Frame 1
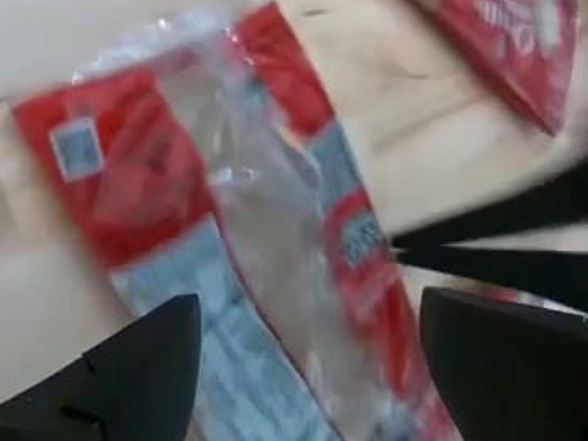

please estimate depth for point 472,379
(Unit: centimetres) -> 8.4
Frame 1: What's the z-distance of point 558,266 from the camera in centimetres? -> 17.0
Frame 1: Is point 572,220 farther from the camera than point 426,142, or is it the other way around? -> point 426,142
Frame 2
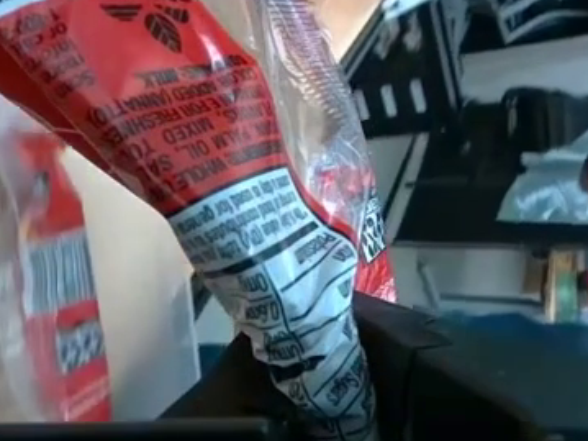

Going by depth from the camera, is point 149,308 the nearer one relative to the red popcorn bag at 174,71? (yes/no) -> no
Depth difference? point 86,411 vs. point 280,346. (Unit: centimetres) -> 19.6
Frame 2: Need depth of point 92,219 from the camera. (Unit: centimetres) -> 28.5
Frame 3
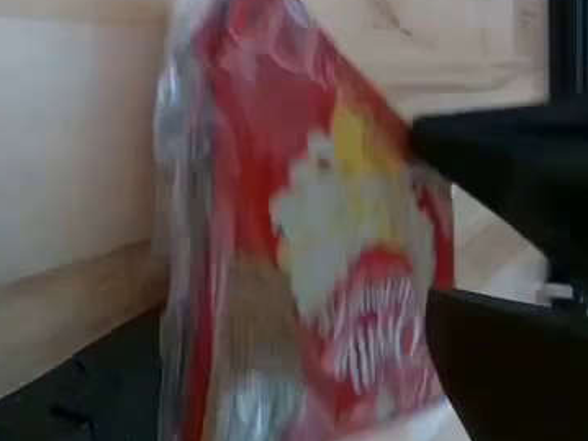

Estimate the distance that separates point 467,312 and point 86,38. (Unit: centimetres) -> 10.7
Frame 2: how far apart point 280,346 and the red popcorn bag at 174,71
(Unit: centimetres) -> 3.8
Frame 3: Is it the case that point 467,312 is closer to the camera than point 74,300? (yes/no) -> yes
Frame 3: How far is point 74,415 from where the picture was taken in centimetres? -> 6.0
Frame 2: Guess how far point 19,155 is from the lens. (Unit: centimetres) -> 23.8
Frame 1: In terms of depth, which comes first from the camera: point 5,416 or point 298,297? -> point 5,416
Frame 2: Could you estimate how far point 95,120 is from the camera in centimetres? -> 6.2
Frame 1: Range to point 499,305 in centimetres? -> 8.9
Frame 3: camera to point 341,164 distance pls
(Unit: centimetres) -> 15.9
